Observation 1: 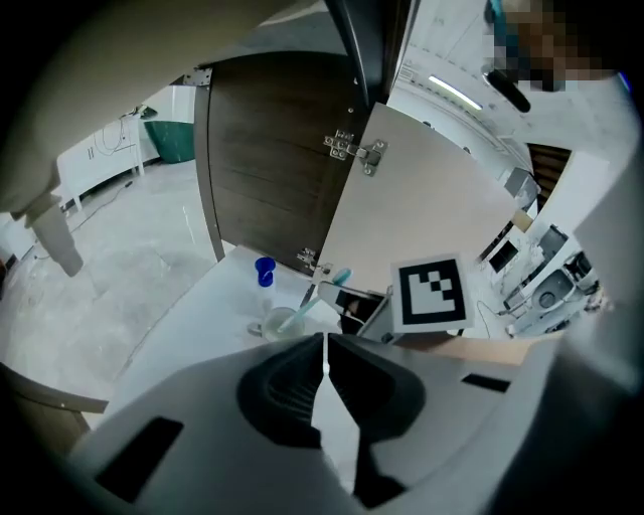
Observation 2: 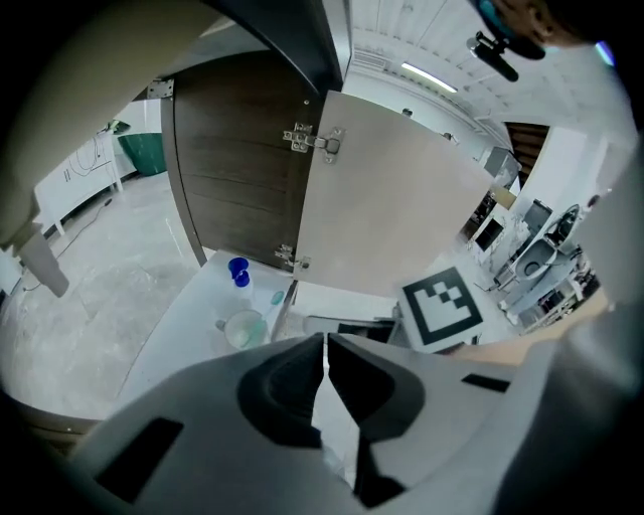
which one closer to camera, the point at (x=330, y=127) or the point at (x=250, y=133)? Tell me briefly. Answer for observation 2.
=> The point at (x=330, y=127) is closer.
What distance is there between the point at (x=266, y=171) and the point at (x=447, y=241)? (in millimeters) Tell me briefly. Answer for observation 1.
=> Roughly 438 millimeters.
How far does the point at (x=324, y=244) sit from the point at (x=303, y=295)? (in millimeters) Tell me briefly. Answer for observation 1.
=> Around 172 millimeters.
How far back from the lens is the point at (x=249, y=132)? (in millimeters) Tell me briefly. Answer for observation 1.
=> The camera is 257 millimeters from the point at (x=249, y=132).
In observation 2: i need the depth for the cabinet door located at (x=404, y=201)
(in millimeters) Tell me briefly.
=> I'd estimate 267 millimeters.
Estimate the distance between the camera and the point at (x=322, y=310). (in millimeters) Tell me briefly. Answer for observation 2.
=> Around 673 millimeters.
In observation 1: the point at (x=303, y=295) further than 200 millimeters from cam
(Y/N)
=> Y.
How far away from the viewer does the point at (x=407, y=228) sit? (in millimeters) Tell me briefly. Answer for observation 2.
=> It's 306 millimeters away.
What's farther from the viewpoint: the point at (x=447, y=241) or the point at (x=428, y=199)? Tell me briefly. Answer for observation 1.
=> The point at (x=447, y=241) is more distant.
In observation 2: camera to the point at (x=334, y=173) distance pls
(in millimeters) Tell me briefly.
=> It's about 249 millimeters away.
